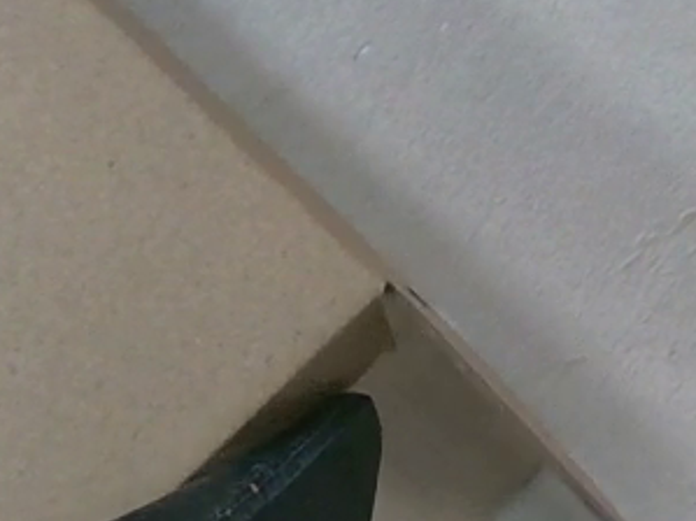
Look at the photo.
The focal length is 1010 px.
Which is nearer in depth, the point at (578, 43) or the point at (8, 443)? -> the point at (8, 443)
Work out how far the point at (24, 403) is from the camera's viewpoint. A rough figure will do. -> roughly 12 centimeters
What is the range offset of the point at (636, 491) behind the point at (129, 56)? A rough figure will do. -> roughly 9 centimeters
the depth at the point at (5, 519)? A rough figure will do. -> roughly 12 centimeters
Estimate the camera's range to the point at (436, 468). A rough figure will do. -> roughly 21 centimeters
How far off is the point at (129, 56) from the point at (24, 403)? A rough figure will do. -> roughly 4 centimeters
